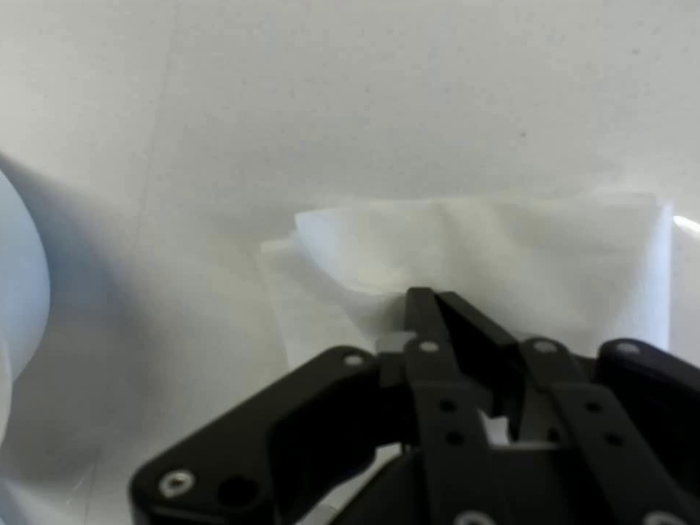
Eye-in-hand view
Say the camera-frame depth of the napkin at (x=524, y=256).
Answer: The camera is 6.4 inches from the napkin at (x=524, y=256).
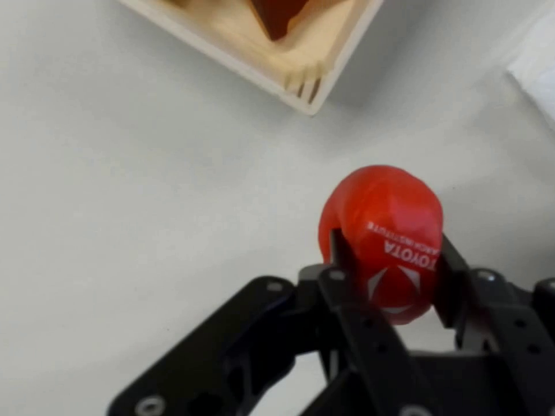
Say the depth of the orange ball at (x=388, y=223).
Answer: The camera is 5.4 inches from the orange ball at (x=388, y=223).
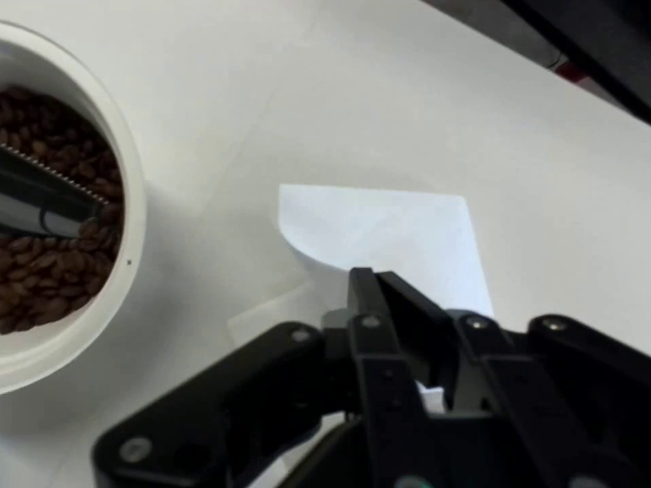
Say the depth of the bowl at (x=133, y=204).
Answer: The camera is 7.7 inches from the bowl at (x=133, y=204).
